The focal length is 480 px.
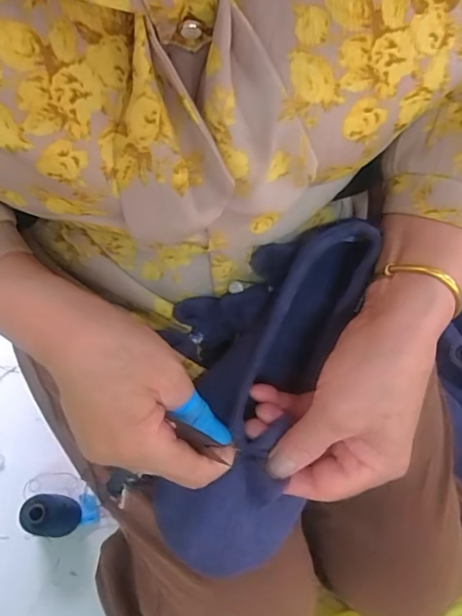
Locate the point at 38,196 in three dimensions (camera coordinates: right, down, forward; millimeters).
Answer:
(-100, -58, 250)

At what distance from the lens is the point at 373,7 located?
0.200 meters

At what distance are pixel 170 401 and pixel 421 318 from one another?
145 mm

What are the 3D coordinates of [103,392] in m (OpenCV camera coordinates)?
(-0.065, 0.043, 0.245)

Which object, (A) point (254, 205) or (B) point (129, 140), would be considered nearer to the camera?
(B) point (129, 140)

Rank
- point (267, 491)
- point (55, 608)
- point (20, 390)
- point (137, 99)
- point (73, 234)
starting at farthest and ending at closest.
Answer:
point (20, 390) > point (55, 608) > point (73, 234) > point (267, 491) > point (137, 99)

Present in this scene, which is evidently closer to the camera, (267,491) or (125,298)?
(267,491)

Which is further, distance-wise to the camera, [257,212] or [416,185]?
[416,185]

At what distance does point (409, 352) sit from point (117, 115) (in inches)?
7.38

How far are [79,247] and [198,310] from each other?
0.094 metres

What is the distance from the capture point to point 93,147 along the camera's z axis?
0.218 meters

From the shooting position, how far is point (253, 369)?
12.07 inches

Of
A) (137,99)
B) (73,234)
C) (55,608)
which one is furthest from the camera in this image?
(55,608)

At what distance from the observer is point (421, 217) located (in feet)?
0.956

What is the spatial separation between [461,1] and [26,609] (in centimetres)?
84.1

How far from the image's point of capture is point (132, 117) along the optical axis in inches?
8.39

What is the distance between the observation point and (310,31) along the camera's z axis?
209 mm

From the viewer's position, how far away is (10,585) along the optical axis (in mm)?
702

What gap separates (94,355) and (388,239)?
0.192m

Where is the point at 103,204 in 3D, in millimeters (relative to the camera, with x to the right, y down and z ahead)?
(-65, -53, 244)

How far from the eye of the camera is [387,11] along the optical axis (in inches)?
7.89

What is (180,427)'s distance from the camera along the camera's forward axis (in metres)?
0.269
